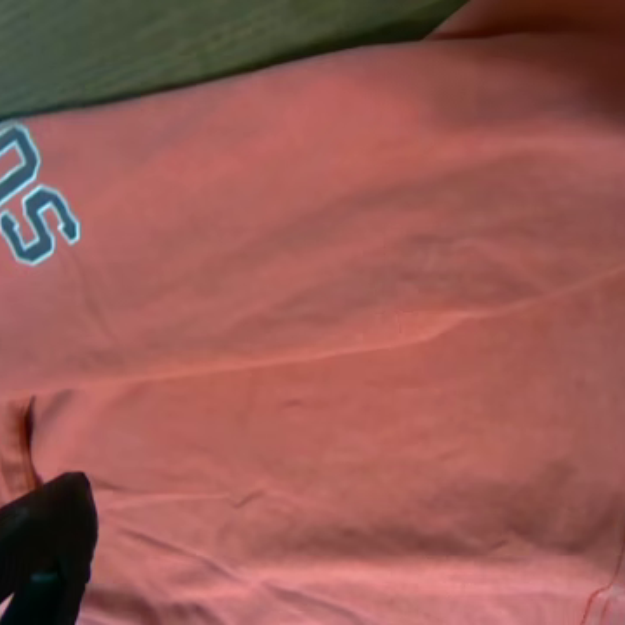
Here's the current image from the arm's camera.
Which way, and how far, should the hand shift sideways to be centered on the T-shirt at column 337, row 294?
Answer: left 0.4in
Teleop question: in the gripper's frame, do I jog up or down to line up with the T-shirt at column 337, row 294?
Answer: down
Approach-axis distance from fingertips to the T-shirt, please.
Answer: 6.1in
